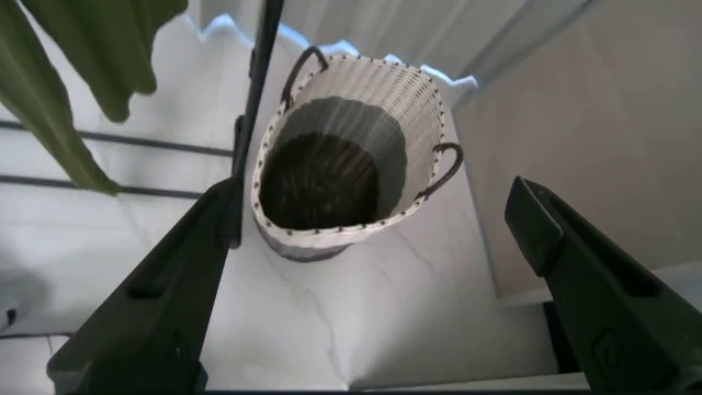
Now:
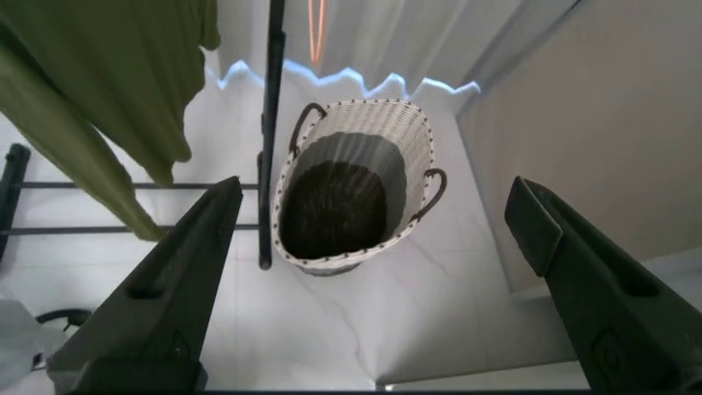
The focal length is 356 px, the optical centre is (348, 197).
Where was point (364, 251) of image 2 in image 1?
[362, 227]
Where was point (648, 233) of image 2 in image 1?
[658, 240]
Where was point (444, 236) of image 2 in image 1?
[433, 231]
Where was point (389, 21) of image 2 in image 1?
out of view
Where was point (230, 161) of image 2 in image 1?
[204, 124]
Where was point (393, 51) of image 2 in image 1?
[396, 26]
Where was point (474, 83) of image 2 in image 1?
[472, 78]
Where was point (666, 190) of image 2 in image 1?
[682, 195]
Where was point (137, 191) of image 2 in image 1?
[86, 142]
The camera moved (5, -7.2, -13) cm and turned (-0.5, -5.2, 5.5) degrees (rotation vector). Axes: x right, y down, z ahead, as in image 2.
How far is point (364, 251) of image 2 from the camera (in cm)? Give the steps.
In image 1: (362, 227)
Lens distortion: small
Without the rotation = (362, 227) rotated by (0.5, 5.2, -5.5) degrees = (397, 221)
Shift in x = 397 - 364 = 33 px
Pixels from centre = 397 - 348 = 49 px
Depth = (focal length * move right - pixels from centre * move ahead) / shift = (356 * 5 - 49 * (-13)) / 33 = (1780 - (-637)) / 33 = 2417 / 33 = 73.2 cm
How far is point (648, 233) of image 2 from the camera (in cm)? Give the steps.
In image 1: (658, 240)
Lens distortion: too large to triangulate
Depth by eye ≈ 89.4 cm
